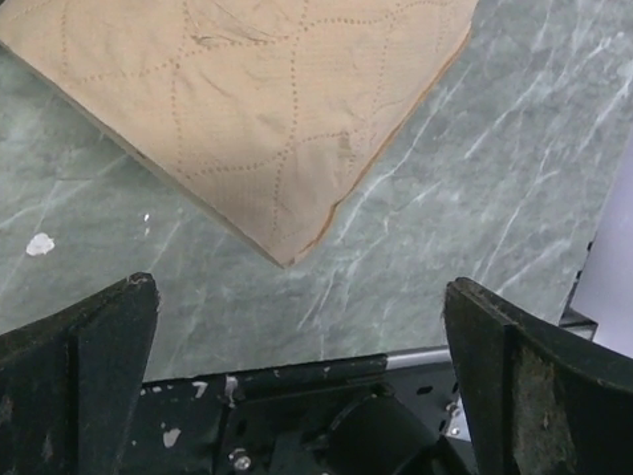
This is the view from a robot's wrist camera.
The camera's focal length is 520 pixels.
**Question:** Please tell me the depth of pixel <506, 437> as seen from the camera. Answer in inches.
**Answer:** 4.2 inches.

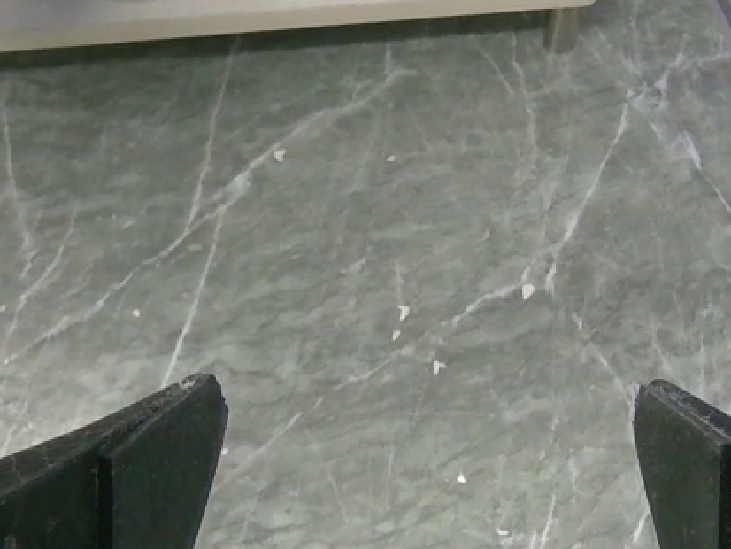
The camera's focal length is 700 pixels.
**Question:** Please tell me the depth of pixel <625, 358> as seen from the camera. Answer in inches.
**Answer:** 15.7 inches.

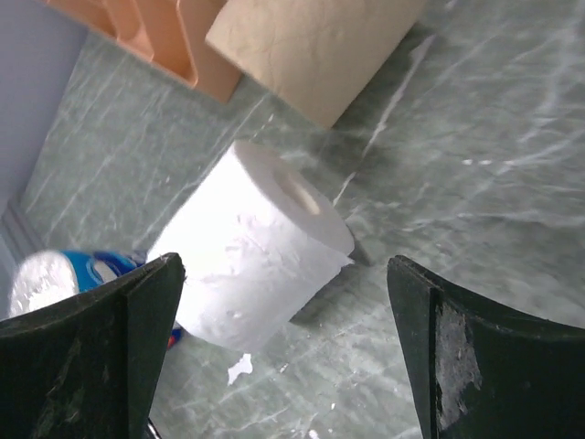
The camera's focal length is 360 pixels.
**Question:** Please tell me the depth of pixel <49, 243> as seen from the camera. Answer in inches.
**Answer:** 20.5 inches.

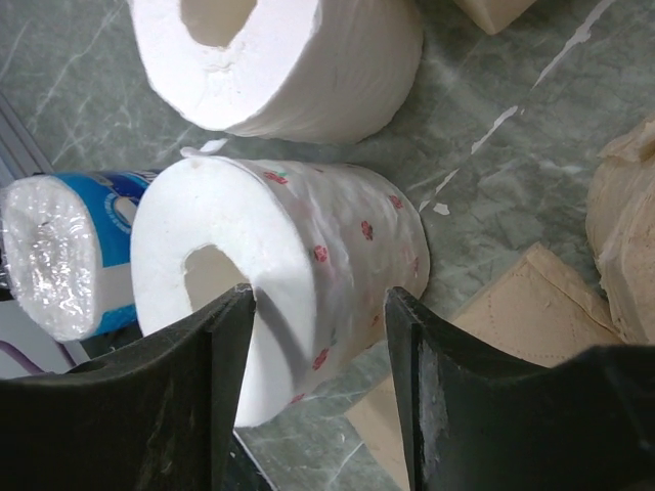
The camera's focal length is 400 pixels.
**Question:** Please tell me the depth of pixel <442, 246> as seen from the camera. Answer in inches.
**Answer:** 9.0 inches.

